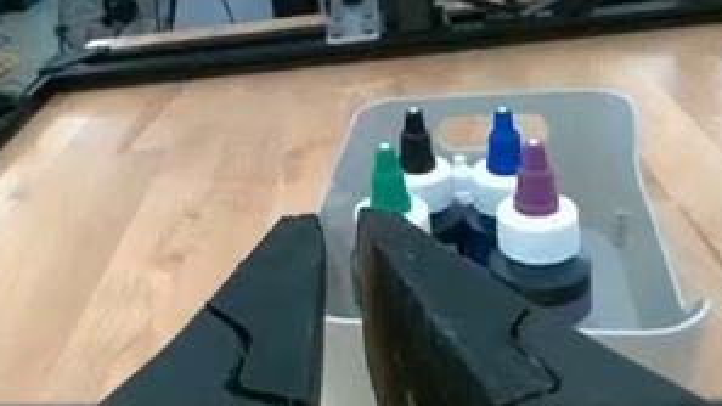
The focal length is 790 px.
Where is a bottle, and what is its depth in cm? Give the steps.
Pixel: (540, 266)
Opposite edges: (497, 232), (579, 232)
Span in the image = 579 − 497 = 82 px
True span ≈ 2.8 cm
Distance = focal length × true span / span in the image = 790 × 2.8 / 82 = 27.0 cm
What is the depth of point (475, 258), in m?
0.309
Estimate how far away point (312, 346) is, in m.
0.070
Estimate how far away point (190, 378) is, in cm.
6.2
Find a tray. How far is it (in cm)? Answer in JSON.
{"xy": [606, 171], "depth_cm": 40.4}
